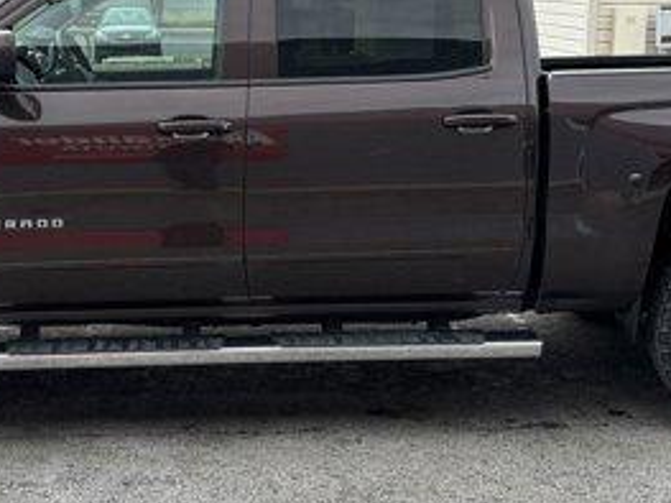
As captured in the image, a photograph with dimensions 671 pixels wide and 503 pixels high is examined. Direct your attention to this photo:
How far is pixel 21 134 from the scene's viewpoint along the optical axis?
13.5 feet

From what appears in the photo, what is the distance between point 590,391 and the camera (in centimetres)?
516

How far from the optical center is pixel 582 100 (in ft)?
14.3

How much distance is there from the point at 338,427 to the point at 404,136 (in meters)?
1.23

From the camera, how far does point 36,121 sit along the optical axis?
162 inches

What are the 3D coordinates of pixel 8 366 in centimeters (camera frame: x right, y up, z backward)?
(-123, -43, -429)

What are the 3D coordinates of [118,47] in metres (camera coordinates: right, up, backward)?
(-0.82, 0.77, -4.28)

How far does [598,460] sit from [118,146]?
84.1 inches

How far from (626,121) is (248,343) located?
166 centimetres

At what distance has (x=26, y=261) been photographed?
14.0ft

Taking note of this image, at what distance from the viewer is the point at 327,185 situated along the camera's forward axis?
428 centimetres

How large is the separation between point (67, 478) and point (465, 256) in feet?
5.56

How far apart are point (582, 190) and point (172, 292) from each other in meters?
1.62

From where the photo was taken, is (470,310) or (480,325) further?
(480,325)

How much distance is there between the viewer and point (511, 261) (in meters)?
4.47

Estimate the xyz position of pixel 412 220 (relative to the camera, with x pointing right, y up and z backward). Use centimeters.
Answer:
(29, 12, -436)

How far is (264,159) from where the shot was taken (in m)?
4.23

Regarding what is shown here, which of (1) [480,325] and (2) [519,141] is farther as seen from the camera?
(1) [480,325]

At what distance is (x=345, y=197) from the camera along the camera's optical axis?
4.31 metres

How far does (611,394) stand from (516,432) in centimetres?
68
